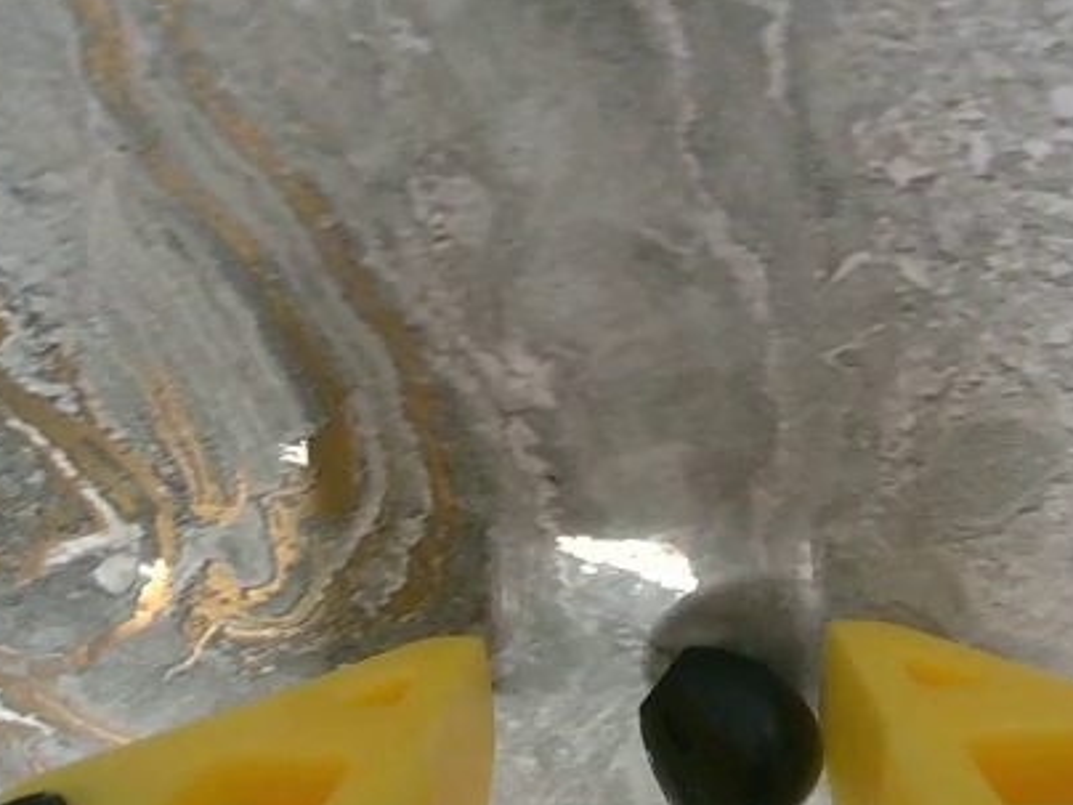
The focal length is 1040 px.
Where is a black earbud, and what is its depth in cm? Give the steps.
Pixel: (729, 739)
Edge pixels: (660, 783), (819, 776)
Size in pixels = sqrt((819 - 660)**2 + (783 - 776)**2) = 159 px
Real size ~ 1.4 cm
Depth = focal length * real size / size in pixels = 1040 * 1.4 / 159 = 9.2 cm
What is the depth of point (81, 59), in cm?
7.8
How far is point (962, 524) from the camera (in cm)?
9.1
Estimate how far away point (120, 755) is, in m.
0.069
